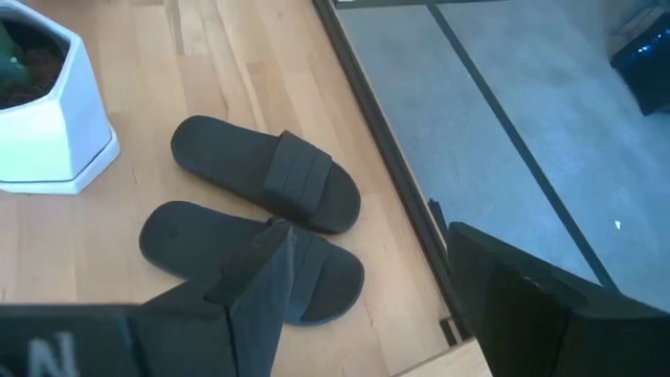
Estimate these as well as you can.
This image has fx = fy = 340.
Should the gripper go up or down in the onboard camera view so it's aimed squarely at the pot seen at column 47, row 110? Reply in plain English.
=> For pointing at the pot seen at column 47, row 110, the required shift in the wrist image is up.
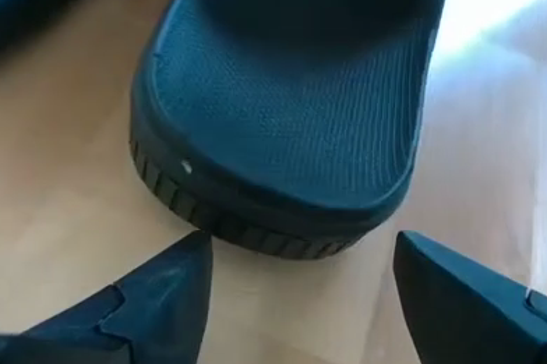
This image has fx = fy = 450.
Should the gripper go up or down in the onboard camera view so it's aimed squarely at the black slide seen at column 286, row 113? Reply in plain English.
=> For pointing at the black slide seen at column 286, row 113, the required shift in the wrist image is up.
